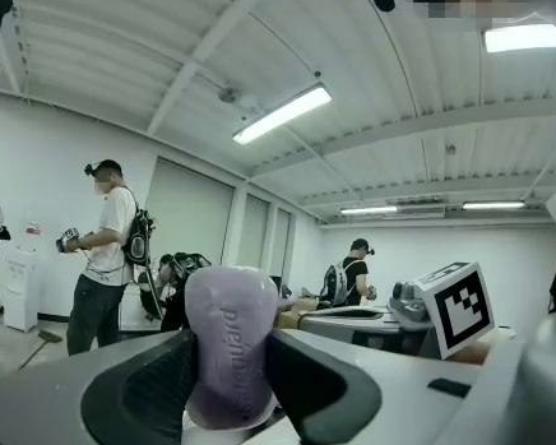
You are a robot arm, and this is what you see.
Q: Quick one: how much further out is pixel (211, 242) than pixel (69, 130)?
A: 1.77m
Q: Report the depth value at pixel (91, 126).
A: 1.67m
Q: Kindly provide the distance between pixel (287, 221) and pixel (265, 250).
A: 1.10m
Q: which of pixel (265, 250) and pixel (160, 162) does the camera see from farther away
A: pixel (265, 250)
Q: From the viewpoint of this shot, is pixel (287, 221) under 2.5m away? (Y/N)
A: N
